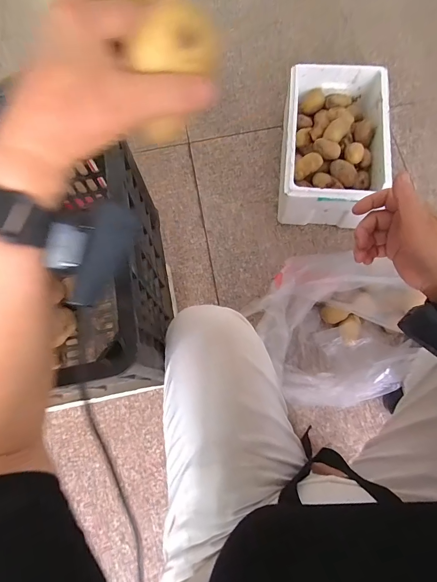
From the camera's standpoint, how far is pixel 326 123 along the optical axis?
84.6 centimetres

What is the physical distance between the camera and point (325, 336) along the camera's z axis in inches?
31.01

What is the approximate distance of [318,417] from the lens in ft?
2.493

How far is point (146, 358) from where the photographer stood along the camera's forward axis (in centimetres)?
34.6

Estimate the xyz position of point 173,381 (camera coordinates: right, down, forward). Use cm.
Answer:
(-5.5, 10.9, 38.6)

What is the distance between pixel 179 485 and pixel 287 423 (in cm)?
17.0

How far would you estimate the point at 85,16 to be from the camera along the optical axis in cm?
17.0

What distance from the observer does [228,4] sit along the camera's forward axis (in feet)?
4.006

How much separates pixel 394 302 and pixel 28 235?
0.764 metres

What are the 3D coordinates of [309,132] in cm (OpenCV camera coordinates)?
(24.8, -43.3, 87.2)

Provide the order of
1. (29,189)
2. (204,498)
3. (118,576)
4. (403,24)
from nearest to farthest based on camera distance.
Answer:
(29,189) → (204,498) → (118,576) → (403,24)

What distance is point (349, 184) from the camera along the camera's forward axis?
2.620ft

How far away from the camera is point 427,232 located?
29.7 centimetres

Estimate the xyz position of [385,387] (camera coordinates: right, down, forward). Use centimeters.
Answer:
(35.9, 20.8, 68.8)

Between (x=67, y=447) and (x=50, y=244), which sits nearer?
(x=50, y=244)

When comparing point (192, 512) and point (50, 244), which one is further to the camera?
point (192, 512)

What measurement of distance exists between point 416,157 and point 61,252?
1.121 metres

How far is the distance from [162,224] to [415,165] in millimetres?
790

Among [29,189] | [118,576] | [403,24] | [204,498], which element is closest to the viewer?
[29,189]

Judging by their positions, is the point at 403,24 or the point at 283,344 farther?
the point at 403,24

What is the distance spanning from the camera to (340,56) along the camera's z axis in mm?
1117

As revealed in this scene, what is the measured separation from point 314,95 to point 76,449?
115.5 centimetres

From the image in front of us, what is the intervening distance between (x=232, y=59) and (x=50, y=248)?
1231 millimetres
